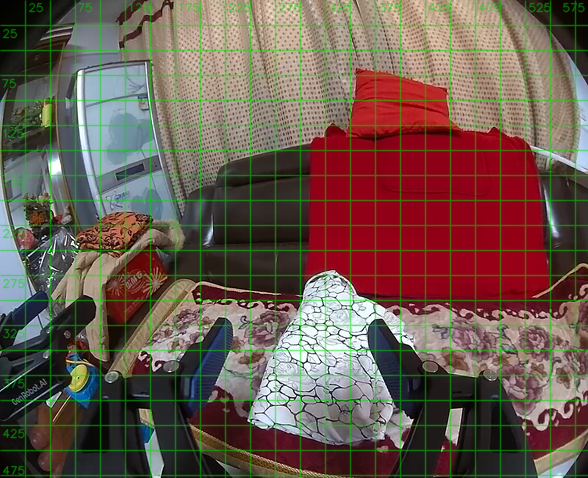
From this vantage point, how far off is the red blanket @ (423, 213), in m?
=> 0.616 m
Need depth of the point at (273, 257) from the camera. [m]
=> 0.785 m
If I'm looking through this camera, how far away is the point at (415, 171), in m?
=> 0.620 m
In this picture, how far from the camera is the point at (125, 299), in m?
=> 0.618 m
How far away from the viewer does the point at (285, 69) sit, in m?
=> 0.741 m
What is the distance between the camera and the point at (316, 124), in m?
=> 0.858 m
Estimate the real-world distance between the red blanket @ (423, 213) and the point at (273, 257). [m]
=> 0.519 m
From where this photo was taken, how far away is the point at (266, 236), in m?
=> 0.851 m
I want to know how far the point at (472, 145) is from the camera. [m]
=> 0.523 m
